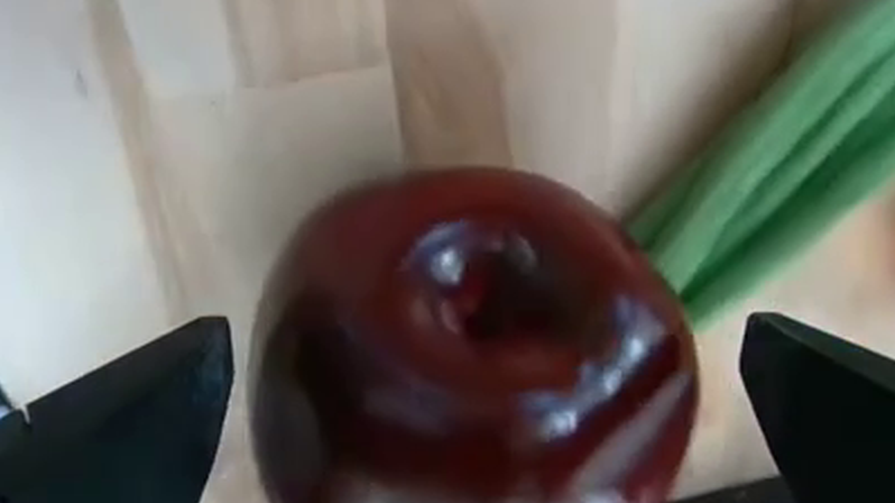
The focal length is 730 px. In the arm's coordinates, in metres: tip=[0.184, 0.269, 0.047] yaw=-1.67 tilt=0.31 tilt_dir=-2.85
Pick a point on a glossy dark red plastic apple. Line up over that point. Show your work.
Glossy dark red plastic apple: at (476, 391)
Where the gripper would land: (508, 360)
Gap right in the image ~ -0.007 m
Gap up in the image ~ 0.007 m (measured in the arm's xy plane; from this camera angle, the point appears below the landing spot)
Image right, in the arm's axes = (cos(yaw), sin(yaw)) = (cos(-1.67), sin(-1.67)) = (-0.099, -0.995)
Image up, in the arm's axes = (-sin(yaw), cos(yaw)) = (0.995, -0.099)
Move = gap right * image right + gap up * image up = -0.007 * (-0.099, -0.995) + 0.007 * (0.995, -0.099) = (0.008, 0.006) m
Target = tip + move = (0.184, 0.269) + (0.008, 0.006) = (0.192, 0.275) m
Distance to move = sqrt(0.008**2 + 0.006**2) = 0.010 m
Lined up before moving (within 0.02 m)? 0.010 < 0.02, so yes
